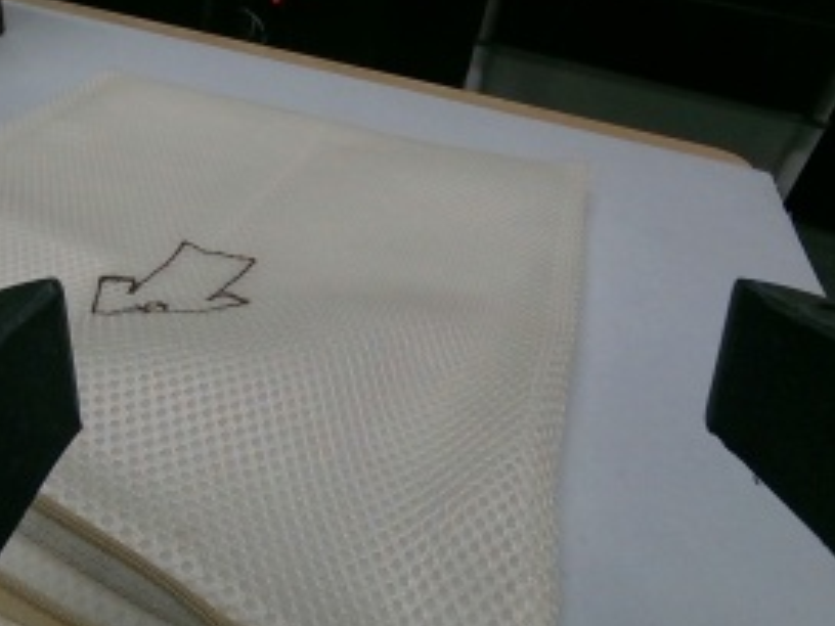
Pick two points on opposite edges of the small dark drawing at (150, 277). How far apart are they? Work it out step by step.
Physical span ≈ 5.5 cm
Opposite edges: (98, 279), (245, 274)
Apparent span = √((245 − 98)² + (279 − 274)²) = 147 px
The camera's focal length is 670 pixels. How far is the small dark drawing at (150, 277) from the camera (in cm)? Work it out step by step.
Depth = focal length × physical span / apparent span = 670 × 5.5 / 147 = 25.1 cm
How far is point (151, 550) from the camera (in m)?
0.144
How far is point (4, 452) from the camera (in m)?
0.075
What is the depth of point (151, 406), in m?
0.176
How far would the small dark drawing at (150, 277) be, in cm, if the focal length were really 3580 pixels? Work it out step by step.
Depth = focal length × physical span / apparent span = 3580 × 5.5 / 147 = 133.9 cm
